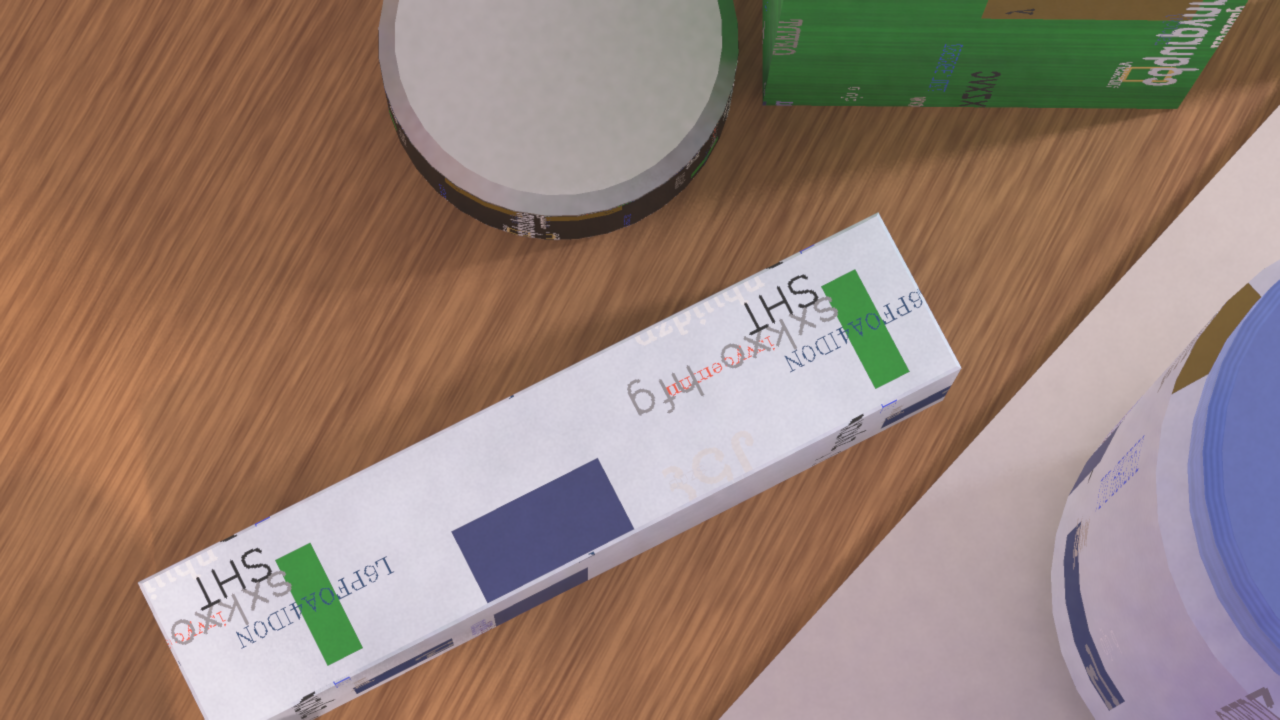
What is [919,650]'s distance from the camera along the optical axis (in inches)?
21.86

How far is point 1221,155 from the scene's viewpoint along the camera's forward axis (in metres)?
0.886

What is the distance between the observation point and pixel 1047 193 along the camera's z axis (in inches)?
34.77

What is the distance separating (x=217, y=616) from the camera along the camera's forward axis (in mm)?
816

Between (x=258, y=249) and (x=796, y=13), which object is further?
(x=258, y=249)

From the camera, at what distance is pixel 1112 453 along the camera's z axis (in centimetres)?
50.5

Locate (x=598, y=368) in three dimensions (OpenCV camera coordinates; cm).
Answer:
(-0.9, 0.2, 82.8)

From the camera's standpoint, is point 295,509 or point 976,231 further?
point 976,231

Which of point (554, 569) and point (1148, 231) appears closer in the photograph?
point (554, 569)

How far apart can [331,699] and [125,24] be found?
6.95 inches

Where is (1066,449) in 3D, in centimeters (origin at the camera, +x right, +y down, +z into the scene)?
(6.6, 1.4, 56.1)

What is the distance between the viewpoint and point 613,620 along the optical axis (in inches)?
33.96

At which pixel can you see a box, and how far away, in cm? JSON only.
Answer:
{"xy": [555, 483], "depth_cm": 82.3}

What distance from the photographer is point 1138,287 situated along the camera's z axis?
566mm

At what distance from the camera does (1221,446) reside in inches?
17.01

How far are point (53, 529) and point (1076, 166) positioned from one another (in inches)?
10.31

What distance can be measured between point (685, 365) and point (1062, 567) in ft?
0.971

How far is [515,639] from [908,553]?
1.030 ft
